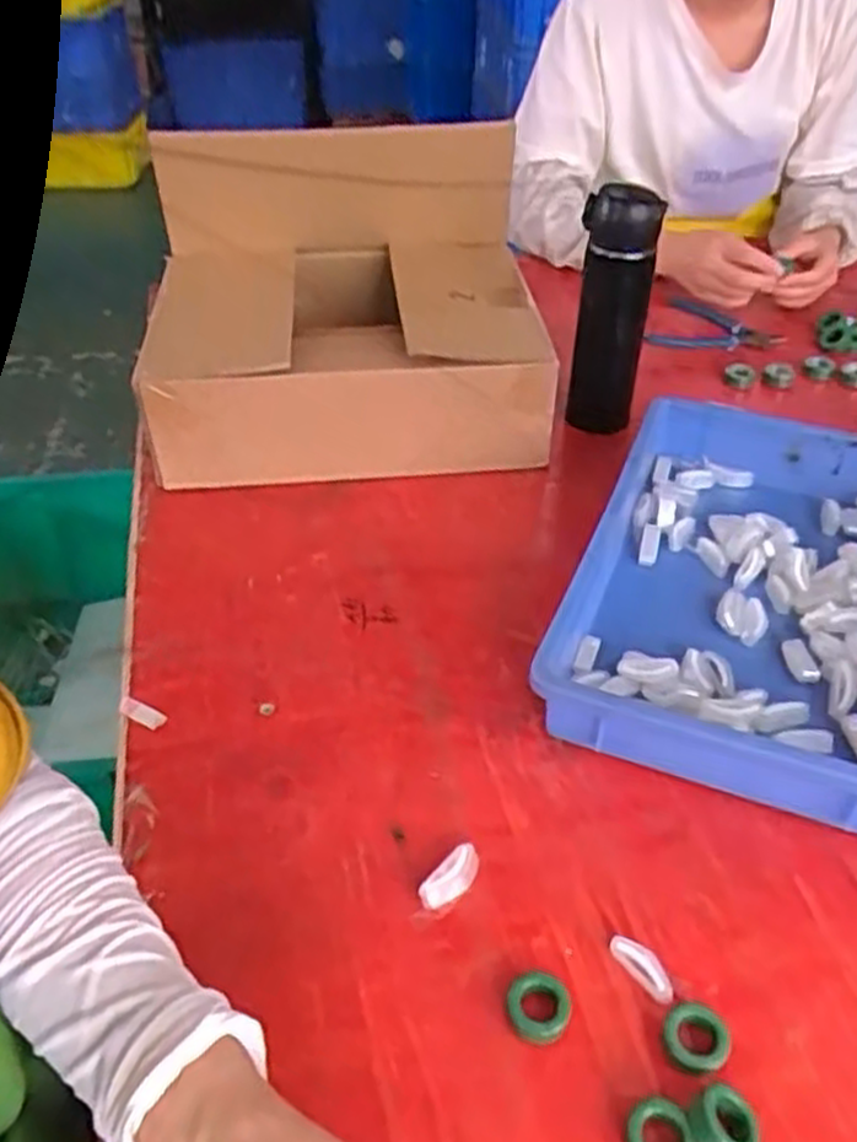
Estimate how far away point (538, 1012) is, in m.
0.443
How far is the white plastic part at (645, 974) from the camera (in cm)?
46.0
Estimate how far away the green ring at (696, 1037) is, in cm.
43.6
